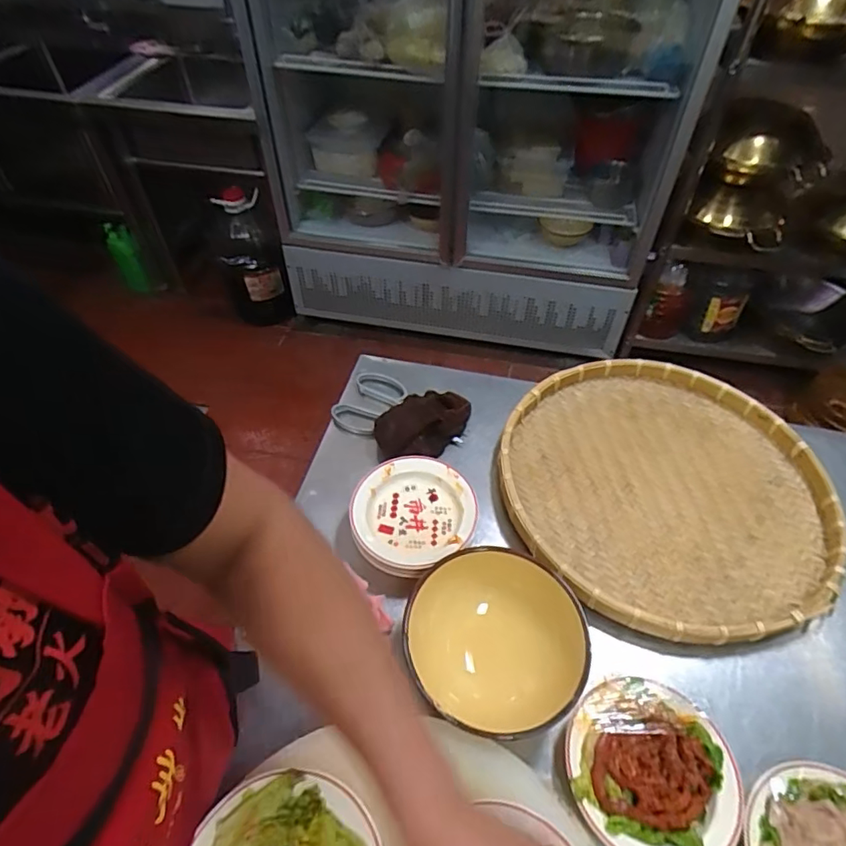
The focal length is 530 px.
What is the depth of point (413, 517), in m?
0.664
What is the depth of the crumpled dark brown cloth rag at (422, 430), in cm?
78.1
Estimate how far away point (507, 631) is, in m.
0.526
